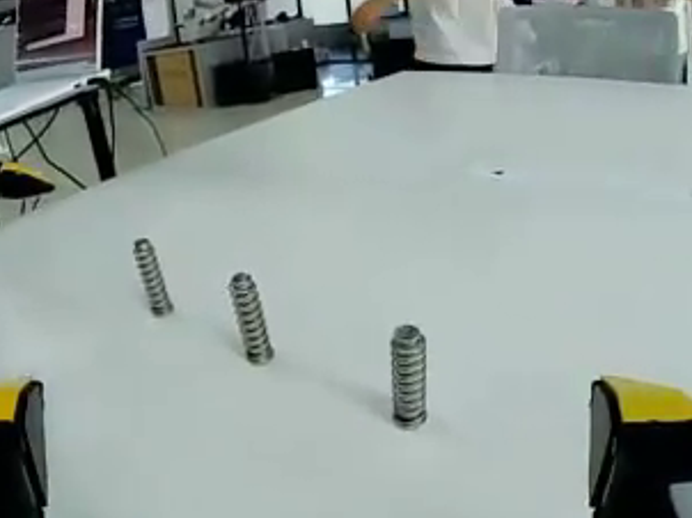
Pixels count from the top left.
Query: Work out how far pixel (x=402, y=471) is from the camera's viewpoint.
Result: 21.9 cm.
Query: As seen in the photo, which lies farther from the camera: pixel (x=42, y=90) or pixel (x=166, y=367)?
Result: Pixel (x=42, y=90).
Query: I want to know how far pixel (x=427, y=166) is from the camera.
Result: 64.2 cm.
